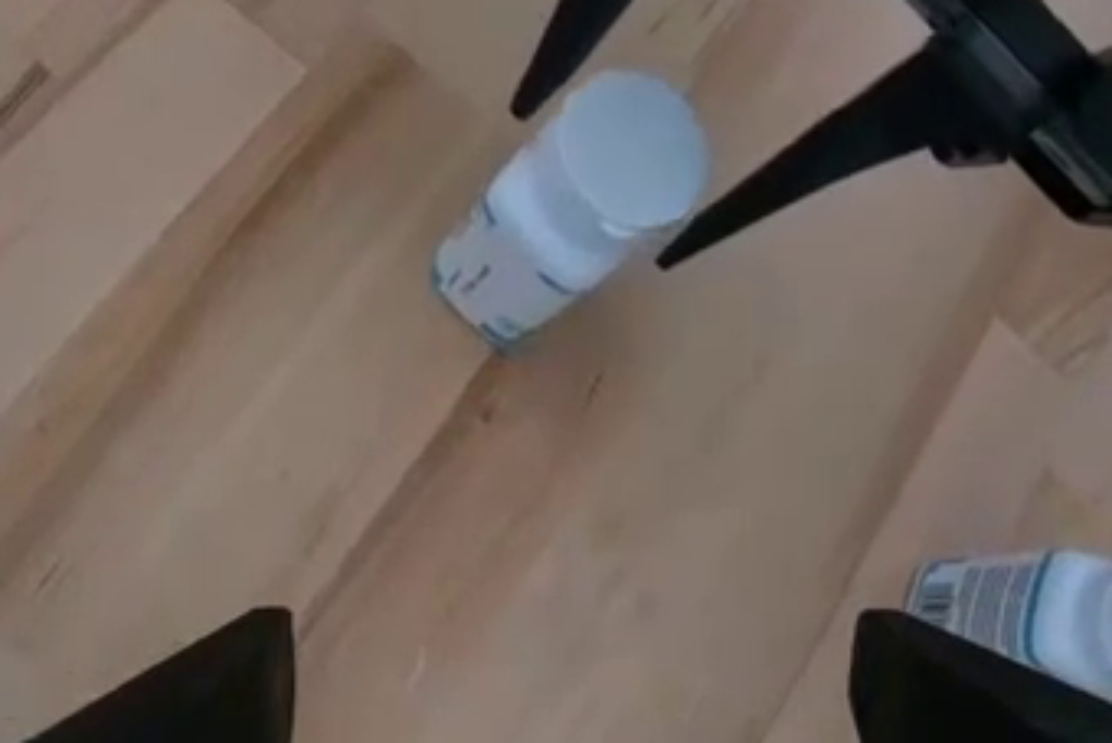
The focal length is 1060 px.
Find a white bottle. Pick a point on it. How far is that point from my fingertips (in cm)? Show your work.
Where the fingertips would meet: at (589, 664), depth ≈ 11.0 cm
White bottle: at (603, 178), depth ≈ 24.2 cm
Forward = object depth − fingertip depth = 24.2 − 11.0 = 13.2 cm
Right of the fingertips ≈ 1.6 cm
Down from the fingertips ≈ -8.8 cm
Straight-line distance = √(forward² + right² + down²) = √(13.2² + 1.6² + (-8.8)²) = 15.9 cm
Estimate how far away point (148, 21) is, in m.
0.30
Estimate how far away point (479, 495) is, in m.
0.31
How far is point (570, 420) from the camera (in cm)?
32.2
